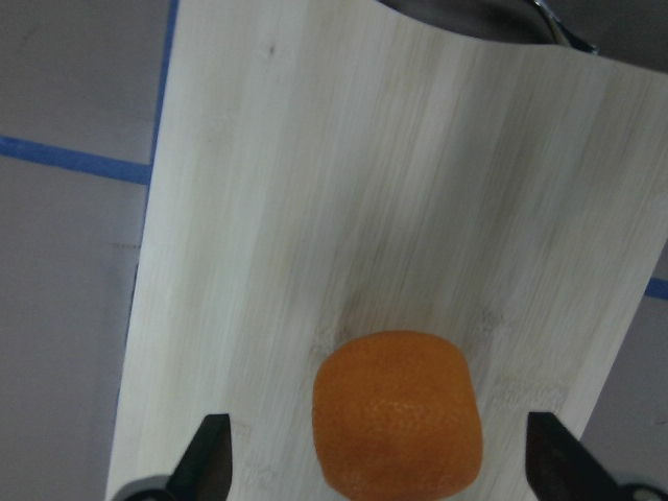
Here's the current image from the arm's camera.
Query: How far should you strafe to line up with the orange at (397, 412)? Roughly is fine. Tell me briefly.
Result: 1 cm to the right.
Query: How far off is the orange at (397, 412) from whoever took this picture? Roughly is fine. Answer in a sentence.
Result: The camera is 18 cm from the orange at (397, 412).
